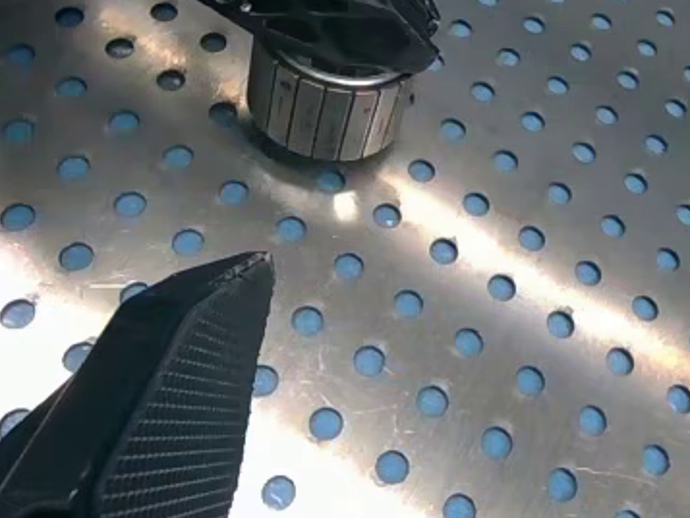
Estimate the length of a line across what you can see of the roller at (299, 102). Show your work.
Actual span ≈ 3.4 cm
Opposite edges: (247, 90), (396, 125)
Apparent span = √((396 − 247)² + (125 − 90)²) = 153 px
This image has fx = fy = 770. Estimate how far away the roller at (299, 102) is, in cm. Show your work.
Distance from the camera = focal length × actual span / apparent span = 770 × 3.4 / 153 = 17.1 cm
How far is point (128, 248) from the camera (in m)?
0.162
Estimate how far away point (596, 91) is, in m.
0.220
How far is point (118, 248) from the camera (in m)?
0.161
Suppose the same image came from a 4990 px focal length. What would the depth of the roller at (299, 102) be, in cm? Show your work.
Distance from the camera = focal length × actual span / apparent span = 4990 × 3.4 / 153 = 110.9 cm
